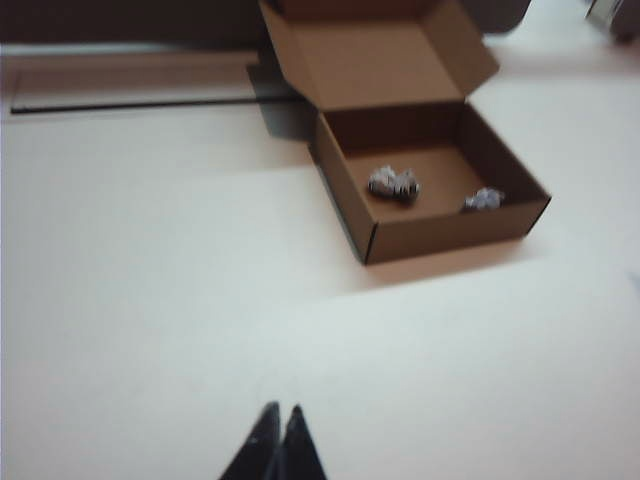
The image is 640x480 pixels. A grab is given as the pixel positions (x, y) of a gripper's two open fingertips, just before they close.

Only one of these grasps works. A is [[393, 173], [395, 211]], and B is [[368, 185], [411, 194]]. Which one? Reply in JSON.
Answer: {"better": "A", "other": "finger_hits_object"}

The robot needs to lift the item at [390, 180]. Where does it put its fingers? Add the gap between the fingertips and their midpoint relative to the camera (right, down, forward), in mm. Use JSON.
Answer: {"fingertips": [[358, 183], [424, 193]], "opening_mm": 81, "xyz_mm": [76, -63, 543]}

